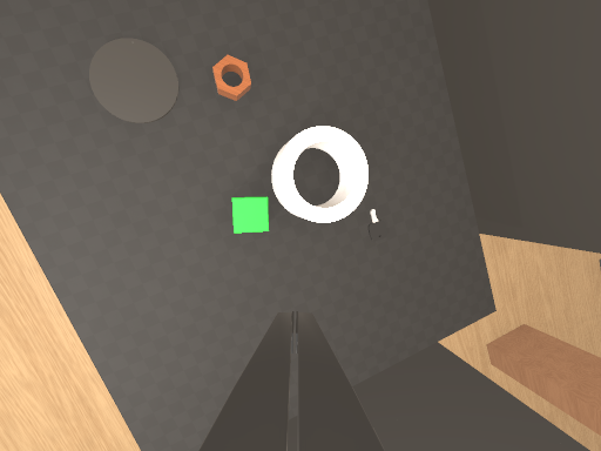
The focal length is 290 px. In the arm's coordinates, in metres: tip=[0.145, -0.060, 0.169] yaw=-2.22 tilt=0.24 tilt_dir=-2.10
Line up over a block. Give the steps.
Block: pixel (250, 214)
Spot straight below the gripper: (248, 230)
Error right in the picture: about 0.000 m
Error up in the picture: about 0.024 m
Picture right, in the arm's axes = (cos(yaw), sin(yaw)) = (cos(-2.22), sin(-2.22)) = (-0.605, -0.797)
Picture up, in the arm's axes = (-sin(yaw), cos(yaw)) = (0.797, -0.605)
Move = error right * picture right + error up * picture up = 0.000 * (-0.605, -0.797) + 0.024 * (0.797, -0.605) = (0.019, -0.015) m
Target = tip + move = (0.145, -0.060) + (0.019, -0.015) = (0.164, -0.075) m
Distance to move = sqrt(0.019^2 + (-0.015)^2) = 0.024 m
Lined up before moving (within 0.02 m)? 0.024 >= 0.02, so no
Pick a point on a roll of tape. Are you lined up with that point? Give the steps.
Roll of tape: pixel (348, 172)
Spot straight below the gripper: (248, 230)
Error right in the picture: about 0.123 m
Error up in the picture: about 0.077 m
Picture right, in the arm's axes = (cos(yaw), sin(yaw)) = (cos(-2.22), sin(-2.22)) = (-0.605, -0.797)
Picture up, in the arm's axes = (-sin(yaw), cos(yaw)) = (0.797, -0.605)
Move = error right * picture right + error up * picture up = 0.123 * (-0.605, -0.797) + 0.077 * (0.797, -0.605) = (-0.013, -0.145) m
Target = tip + move = (0.145, -0.060) + (-0.013, -0.145) = (0.132, -0.205) m
Distance to move = sqrt((-0.013)^2 + (-0.145)^2) = 0.146 m
Lined up (within 0.02 m)? 0.146 >= 0.02, so no
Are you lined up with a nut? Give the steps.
Nut: pixel (236, 68)
Spot straight below the gripper: (248, 230)
Error right in the picture: about -0.014 m
Error up in the picture: about 0.191 m
Picture right, in the arm's axes = (cos(yaw), sin(yaw)) = (cos(-2.22), sin(-2.22)) = (-0.605, -0.797)
Picture up, in the arm's axes = (-sin(yaw), cos(yaw)) = (0.797, -0.605)
Move = error right * picture right + error up * picture up = -0.014 * (-0.605, -0.797) + 0.191 * (0.797, -0.605) = (0.161, -0.104) m
Target = tip + move = (0.145, -0.060) + (0.161, -0.104) = (0.306, -0.164) m
Distance to move = sqrt(0.161^2 + (-0.104)^2) = 0.192 m
Lined up (within 0.02 m)? 0.192 >= 0.02, so no
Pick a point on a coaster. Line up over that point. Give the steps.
Coaster: pixel (134, 80)
Spot straight below the gripper: (248, 230)
Error right in the picture: about -0.123 m
Error up in the picture: about 0.169 m
Picture right, in the arm's axes = (cos(yaw), sin(yaw)) = (cos(-2.22), sin(-2.22)) = (-0.605, -0.797)
Picture up, in the arm's axes = (-sin(yaw), cos(yaw)) = (0.797, -0.605)
Move = error right * picture right + error up * picture up = -0.123 * (-0.605, -0.797) + 0.169 * (0.797, -0.605) = (0.209, -0.004) m
Target = tip + move = (0.145, -0.060) + (0.209, -0.004) = (0.354, -0.064) m
Distance to move = sqrt(0.209^2 + (-0.004)^2) = 0.209 m
Lined up before moving (within 0.02 m)? 0.209 >= 0.02, so no
